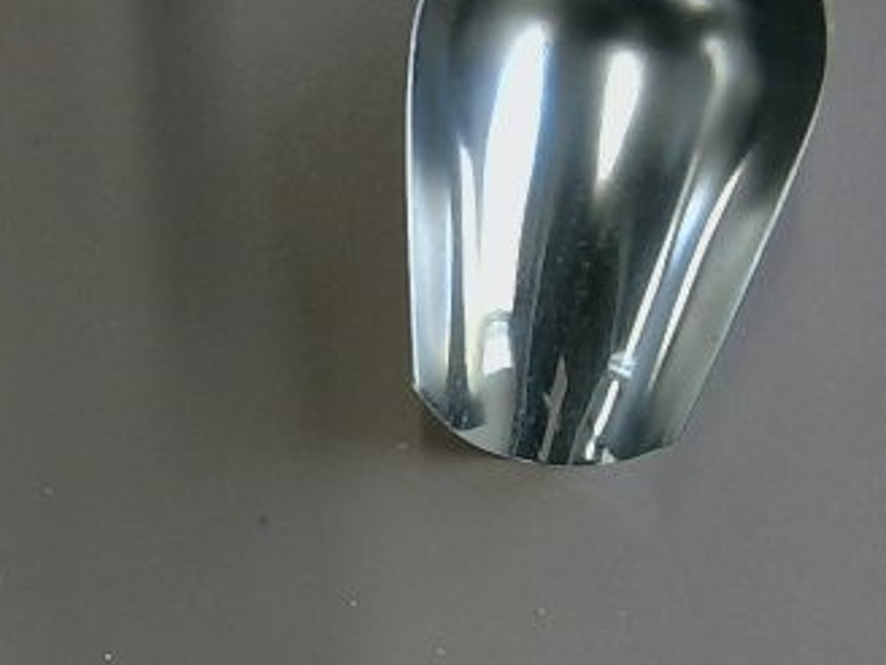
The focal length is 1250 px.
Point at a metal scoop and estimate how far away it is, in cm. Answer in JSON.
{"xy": [619, 31], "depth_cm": 30.1}
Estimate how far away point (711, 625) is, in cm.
32.8
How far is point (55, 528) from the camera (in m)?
0.345
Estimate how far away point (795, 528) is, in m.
0.325
